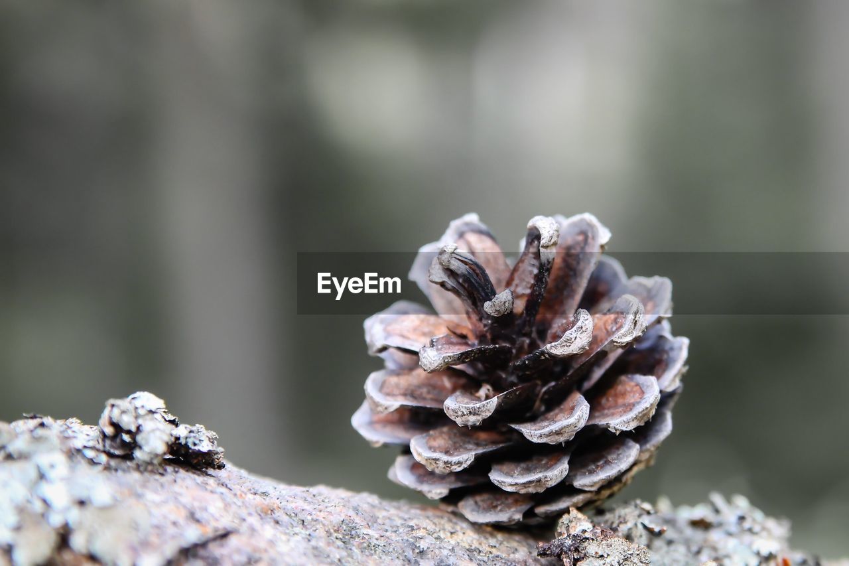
(1) How far off is the pine cone at x=522, y=372 from whoever took this picture in centimetres?
Solution: around 10.0 centimeters
(2) Is the surface at x=502, y=326 in excess of 20 centimeters from the lens?
Solution: no
(3) Camera-to-surface at x=627, y=358 range in centimetres?
Solution: around 10.5 centimeters
(4) Is the surface at x=469, y=237 nearer than 18 centimeters to the camera or not?
Solution: yes
(5) Can you measure the surface at x=627, y=358 to the pine cone at x=522, y=372 in centimetres?
Solution: around 1.5 centimeters
